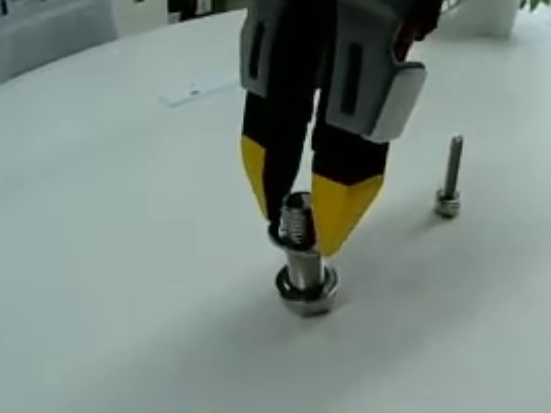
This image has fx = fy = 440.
Q1. In three-dimensional space, how far apart are the point at (436, 310) and the point at (54, 124)?
a) 1177 millimeters
b) 5354 millimeters
c) 552 millimeters
d) 2511 millimeters
A1. c

Q2. depth from camera for the point at (436, 310)
a) 442 millimeters
b) 64 millimeters
c) 122 millimeters
d) 232 millimeters
A2. d

Q3. The point at (531, 265) is how far from the camera?
a) 251 millimeters
b) 62 millimeters
c) 124 millimeters
A3. a

Q4. Tell me the distance from the viewpoint to the point at (413, 238).
a) 704 millimeters
b) 450 millimeters
c) 288 millimeters
A4. c

Q5. How far off is the point at (531, 265) from the point at (446, 230)?
a) 66 millimeters
b) 35 millimeters
c) 18 millimeters
A5. a

